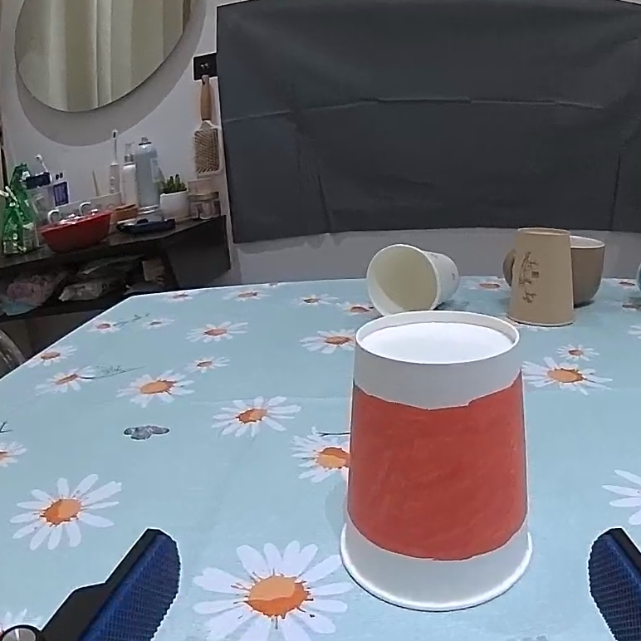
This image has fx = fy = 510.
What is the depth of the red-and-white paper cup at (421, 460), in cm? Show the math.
True size ≈ 5.8 cm
Edge pixels: (350, 460), (525, 460)
Size in pixels = 525 - 350 = 175 px
Distance = focal length * true size / size in pixels = 510 * 5.8 / 175 = 16.9 cm
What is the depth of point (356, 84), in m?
1.011
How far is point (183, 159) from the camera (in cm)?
108.5
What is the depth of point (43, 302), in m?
0.961
